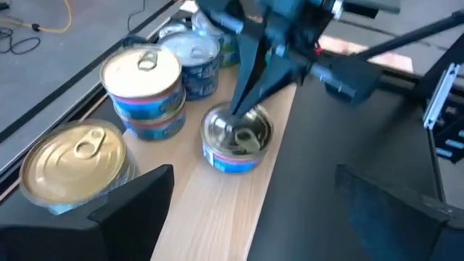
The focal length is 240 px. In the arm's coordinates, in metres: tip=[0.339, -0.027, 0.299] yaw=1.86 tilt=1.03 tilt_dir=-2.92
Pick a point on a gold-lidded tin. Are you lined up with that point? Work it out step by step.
Gold-lidded tin: at (77, 164)
Where the gripper would land if it went straight down: (227, 251)
Offset right in the picture ≈ -0.139 m
Offset up in the picture ≈ 0.054 m
Picture right, in the arm's axes = (cos(yaw), sin(yaw)) = (cos(1.86), sin(1.86)) = (-0.285, 0.958)
Picture up, in the arm's axes = (-sin(yaw), cos(yaw)) = (-0.958, -0.285)
Move = offset right · picture right + offset up · picture up = -0.139 · (-0.285, 0.958) + 0.054 · (-0.958, -0.285) = (-0.012, -0.149) m
New position = tip + move = (0.339, -0.027) + (-0.012, -0.149) = (0.327, -0.176) m
Length of the move = √((-0.012)² + (-0.149)²) = 0.149 m
Lined up (within 0.02 m)? 0.149 ≥ 0.02, so no
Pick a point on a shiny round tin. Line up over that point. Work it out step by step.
Shiny round tin: at (196, 47)
Where the gripper would land if it went straight down: (227, 251)
Offset right in the picture ≈ -0.053 m
Offset up in the picture ≈ 0.234 m
Picture right, in the arm's axes = (cos(yaw), sin(yaw)) = (cos(1.86), sin(1.86)) = (-0.285, 0.958)
Picture up, in the arm's axes = (-sin(yaw), cos(yaw)) = (-0.958, -0.285)
Move = offset right · picture right + offset up · picture up = -0.053 · (-0.285, 0.958) + 0.234 · (-0.958, -0.285) = (-0.209, -0.117) m
New position = tip + move = (0.339, -0.027) + (-0.209, -0.117) = (0.130, -0.144) m
Length of the move = √((-0.209)² + (-0.117)²) = 0.240 m
Lined up already (within 0.02 m)? 0.240 ≥ 0.02, so no
